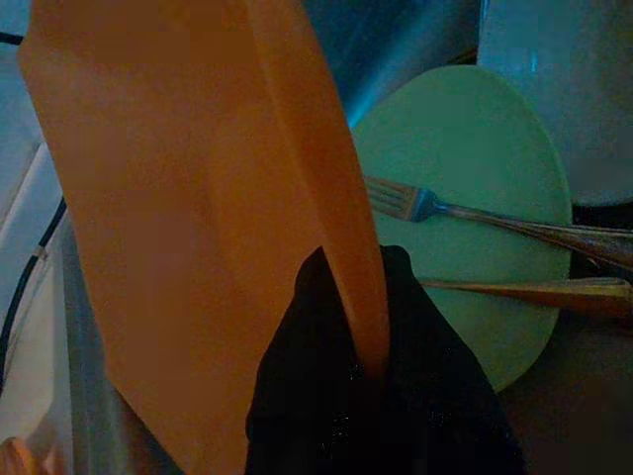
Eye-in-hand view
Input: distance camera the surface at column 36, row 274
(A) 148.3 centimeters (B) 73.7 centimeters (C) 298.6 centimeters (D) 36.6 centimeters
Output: D
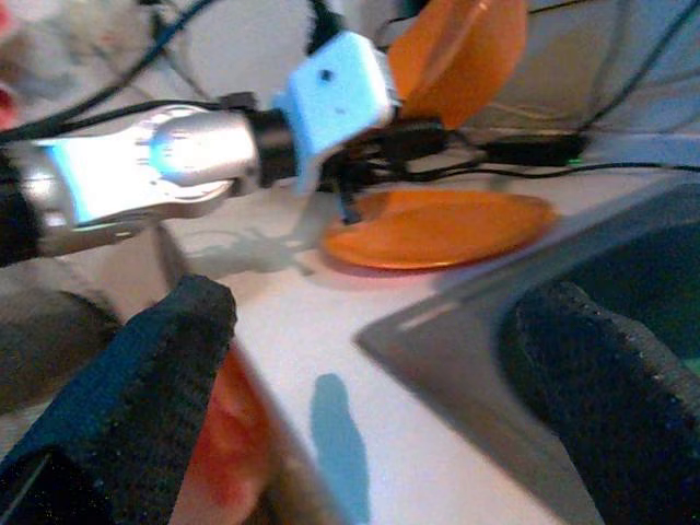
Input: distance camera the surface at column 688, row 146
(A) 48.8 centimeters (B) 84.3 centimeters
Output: A
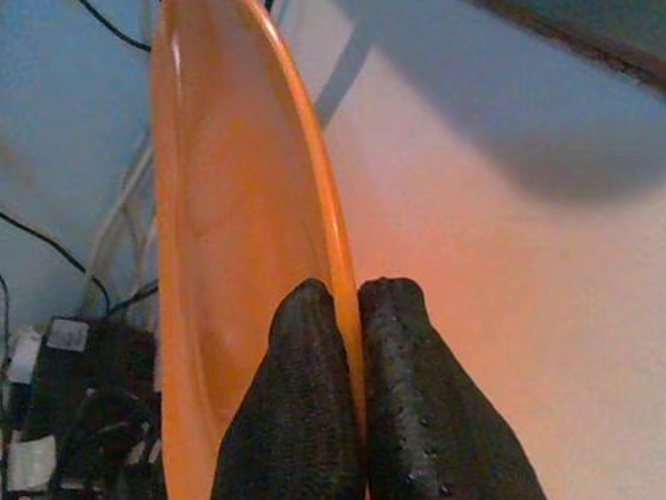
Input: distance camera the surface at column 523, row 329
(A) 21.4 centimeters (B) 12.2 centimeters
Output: B
